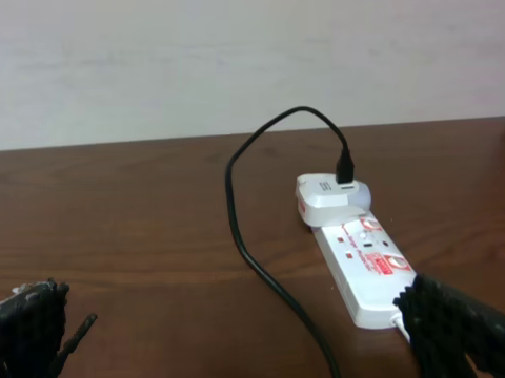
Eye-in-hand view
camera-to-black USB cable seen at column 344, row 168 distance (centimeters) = 34.7
